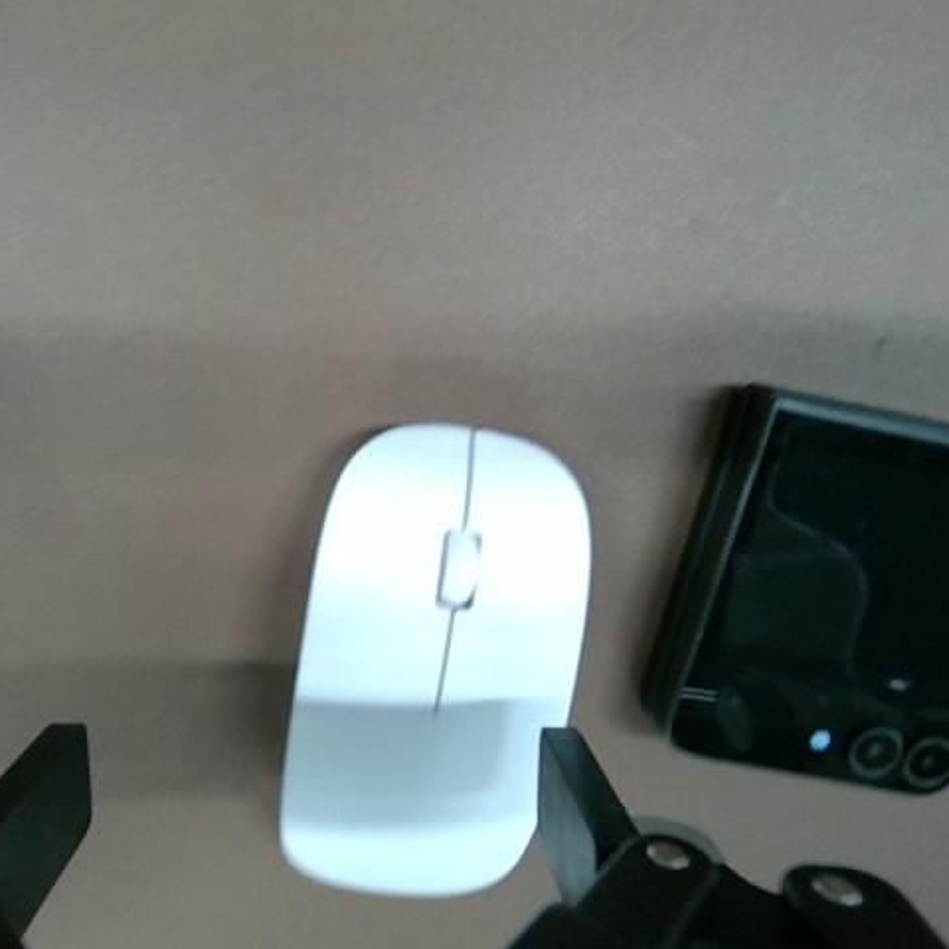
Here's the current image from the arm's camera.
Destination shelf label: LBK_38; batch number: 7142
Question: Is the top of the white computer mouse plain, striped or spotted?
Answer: Plain

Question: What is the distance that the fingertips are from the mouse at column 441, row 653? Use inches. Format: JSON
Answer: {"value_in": 1.6}

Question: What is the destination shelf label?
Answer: The destination shelf label is LBK_38.

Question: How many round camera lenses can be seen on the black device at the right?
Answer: Two lenses

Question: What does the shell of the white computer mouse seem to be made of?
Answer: Smooth plastic

